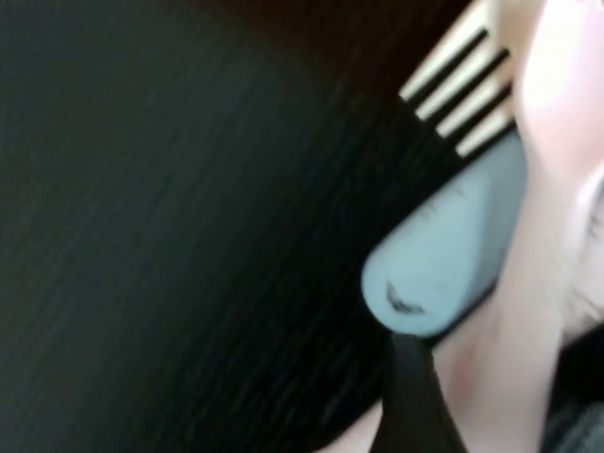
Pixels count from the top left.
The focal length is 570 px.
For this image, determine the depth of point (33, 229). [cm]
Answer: The depth is 15.9 cm.
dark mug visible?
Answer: no
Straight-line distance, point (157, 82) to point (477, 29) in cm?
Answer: Roughly 8.1 cm in a straight line.
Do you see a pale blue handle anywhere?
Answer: yes
